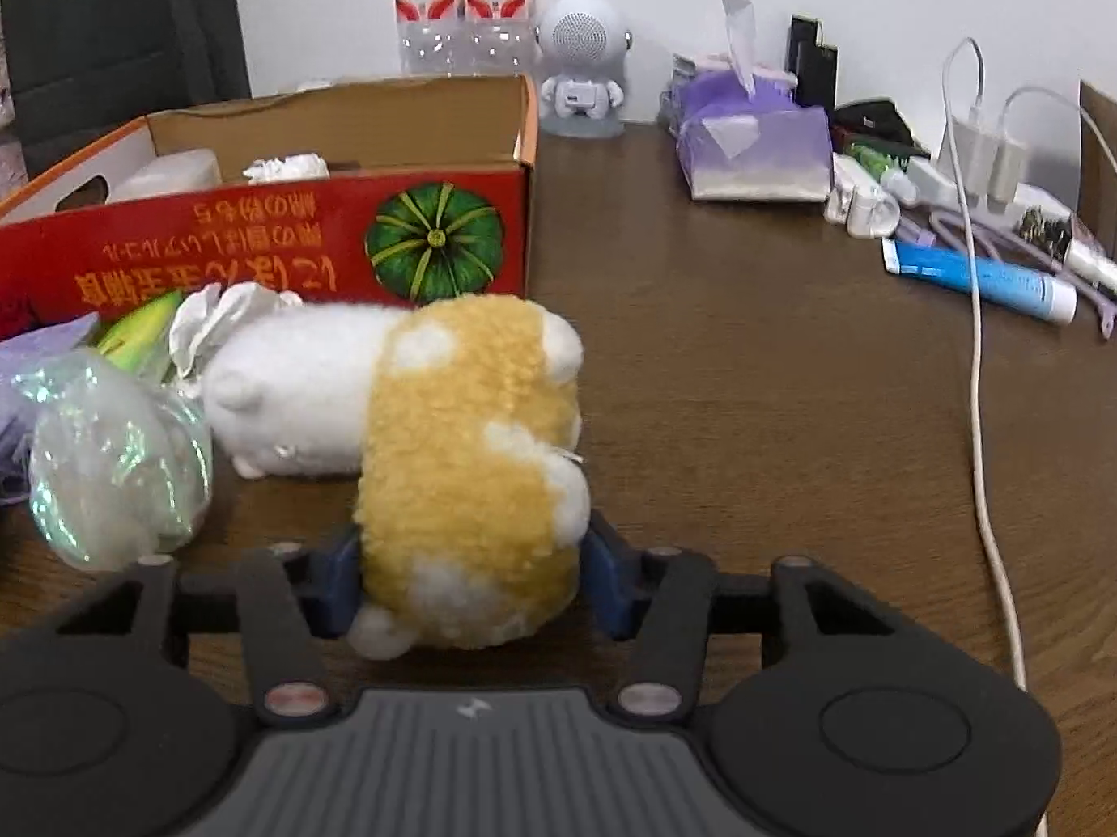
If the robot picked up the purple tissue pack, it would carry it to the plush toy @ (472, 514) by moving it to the left in the frame.
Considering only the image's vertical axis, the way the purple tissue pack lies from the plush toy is up.
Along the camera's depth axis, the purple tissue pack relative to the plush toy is farther.
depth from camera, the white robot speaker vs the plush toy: farther
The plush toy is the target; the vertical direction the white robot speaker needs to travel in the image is down.
